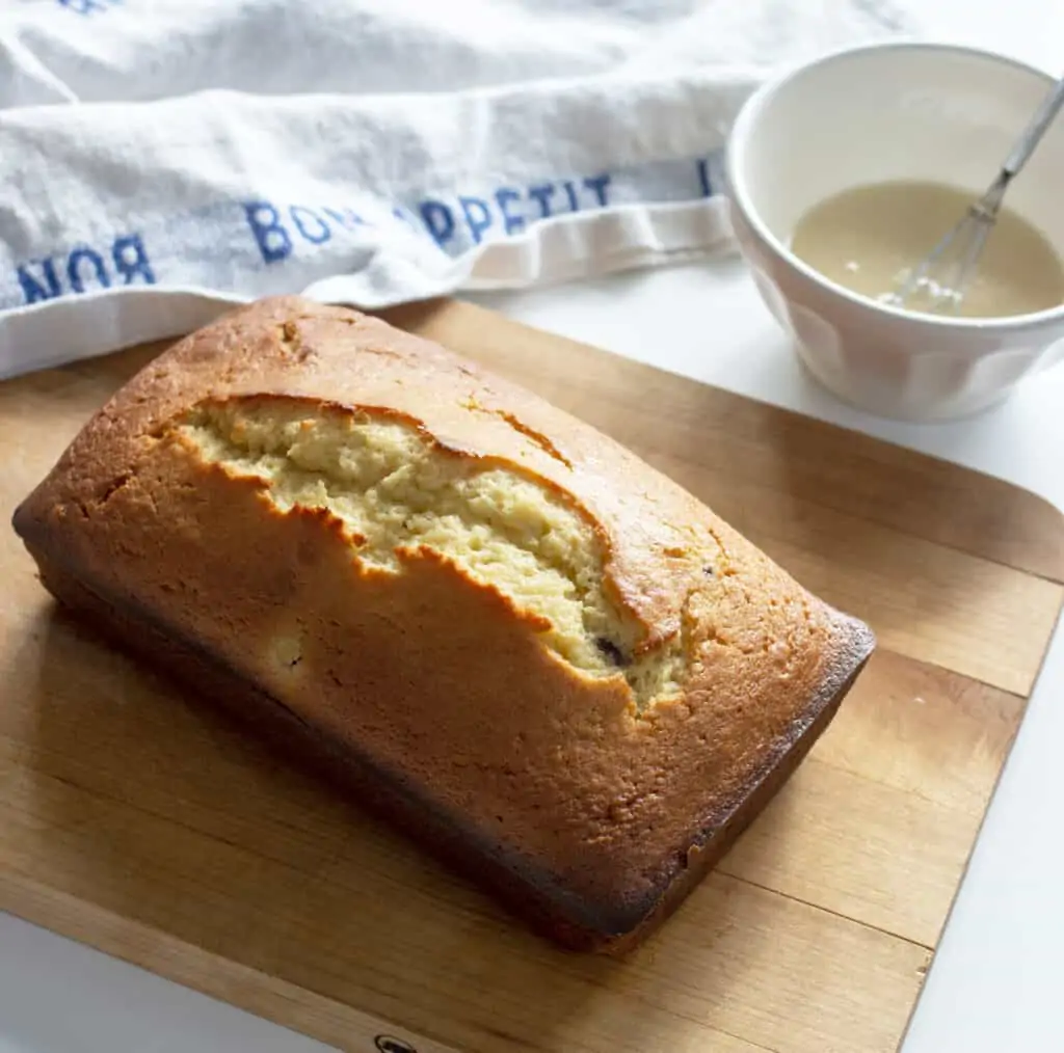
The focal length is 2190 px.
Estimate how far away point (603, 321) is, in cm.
70.4
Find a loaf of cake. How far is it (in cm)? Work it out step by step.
Position in the image: (448, 604)
Opposite edges: (97, 420), (780, 783)
Size in the image = √((780 - 97)² + (783 - 420)²) = 773 px
Real size ≈ 19.5 cm
Distance = focal length × real size / size in the image = 2190 × 19.5 / 773 = 55.2 cm
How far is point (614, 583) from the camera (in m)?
0.544
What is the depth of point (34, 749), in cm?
58.0
